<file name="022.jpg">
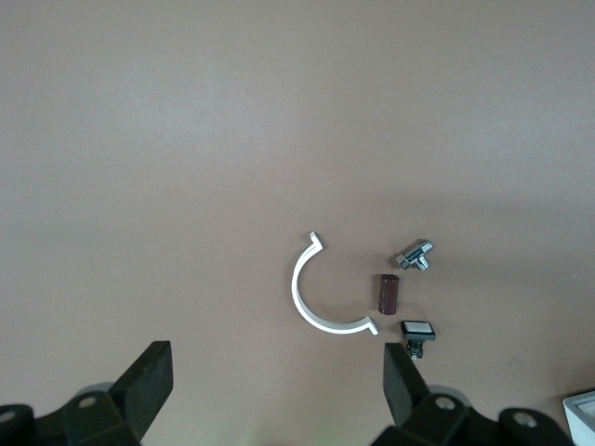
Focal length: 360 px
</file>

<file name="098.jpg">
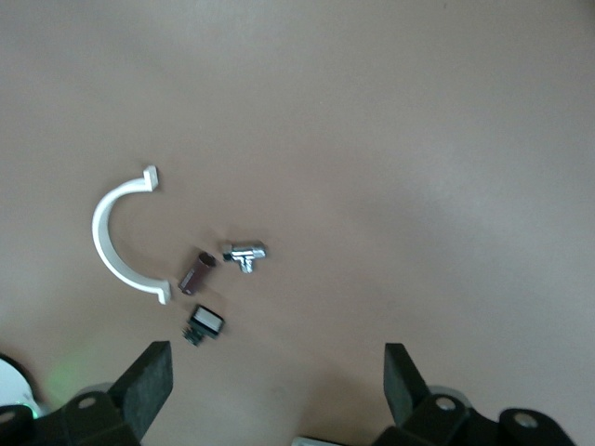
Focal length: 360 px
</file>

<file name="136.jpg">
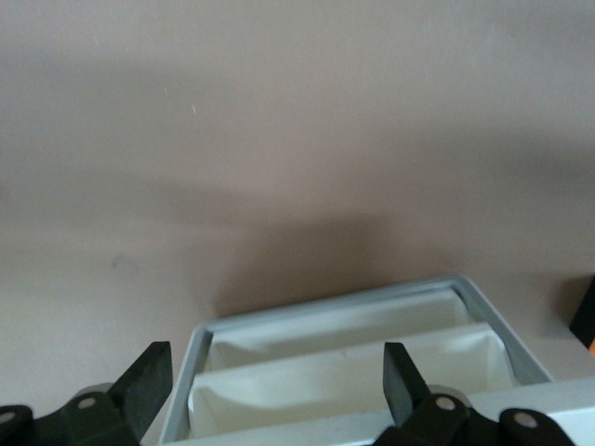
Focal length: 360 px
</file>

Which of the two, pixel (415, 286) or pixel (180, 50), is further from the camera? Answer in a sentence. Of pixel (415, 286) and pixel (180, 50), the more remote from the camera is pixel (415, 286).
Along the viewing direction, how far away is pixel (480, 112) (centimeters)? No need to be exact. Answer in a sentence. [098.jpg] The camera is separated from pixel (480, 112) by 44cm.
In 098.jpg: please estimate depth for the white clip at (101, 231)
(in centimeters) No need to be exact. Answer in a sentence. The white clip at (101, 231) has a depth from the camera of 50cm.
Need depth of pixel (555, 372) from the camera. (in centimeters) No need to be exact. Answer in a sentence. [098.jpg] From where the picture was taken, pixel (555, 372) is about 58cm away.
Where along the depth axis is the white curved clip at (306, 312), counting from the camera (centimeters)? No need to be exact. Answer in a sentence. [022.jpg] The white curved clip at (306, 312) appears at a camera distance of 60cm.
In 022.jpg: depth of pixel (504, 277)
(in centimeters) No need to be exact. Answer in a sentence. The distance from the camera to pixel (504, 277) is 59cm.
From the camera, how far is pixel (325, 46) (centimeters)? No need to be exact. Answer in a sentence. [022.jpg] Seen from the camera, pixel (325, 46) lies at a depth of 53cm.
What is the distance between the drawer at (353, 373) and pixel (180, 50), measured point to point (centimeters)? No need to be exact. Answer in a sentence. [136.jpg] The distance separating the drawer at (353, 373) and pixel (180, 50) is roughly 29cm.
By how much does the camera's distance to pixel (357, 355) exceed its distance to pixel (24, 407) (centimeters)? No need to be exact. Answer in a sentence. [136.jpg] The depth gap between pixel (24, 407) and the farther pixel (357, 355) is 19cm.
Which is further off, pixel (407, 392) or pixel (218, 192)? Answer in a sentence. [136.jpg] Between pixel (218, 192) and pixel (407, 392), the one that lies farther from the camera is pixel (218, 192).
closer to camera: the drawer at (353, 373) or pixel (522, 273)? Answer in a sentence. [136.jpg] Comparing the drawer at (353, 373) and pixel (522, 273), the smaller distance from the camera belongs to the drawer at (353, 373).
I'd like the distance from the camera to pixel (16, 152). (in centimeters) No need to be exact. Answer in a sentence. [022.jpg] Pixel (16, 152) appears at a camera distance of 59cm.
